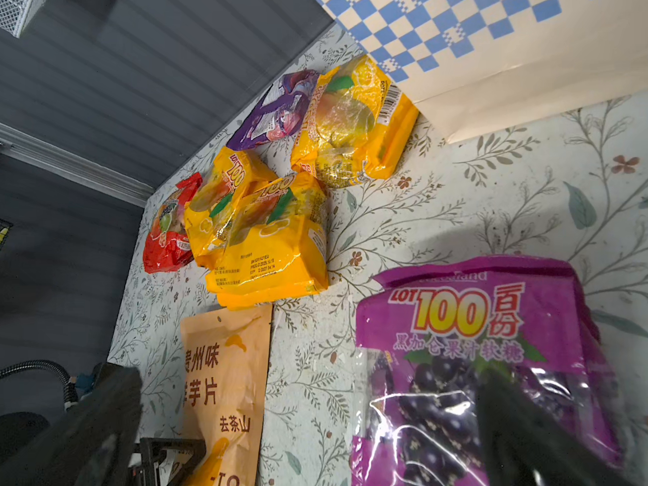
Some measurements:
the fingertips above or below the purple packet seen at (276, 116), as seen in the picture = below
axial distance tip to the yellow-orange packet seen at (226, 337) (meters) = 0.253
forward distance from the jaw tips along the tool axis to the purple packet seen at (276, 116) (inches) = 16.2
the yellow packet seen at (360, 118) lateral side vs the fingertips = right
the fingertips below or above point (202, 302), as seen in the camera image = below
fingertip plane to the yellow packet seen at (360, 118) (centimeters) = 31.1
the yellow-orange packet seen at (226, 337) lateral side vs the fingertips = left
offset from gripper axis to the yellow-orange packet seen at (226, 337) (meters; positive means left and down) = [0.102, 0.268]
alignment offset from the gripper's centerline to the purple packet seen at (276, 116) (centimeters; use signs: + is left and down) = [3.8, 3.7]
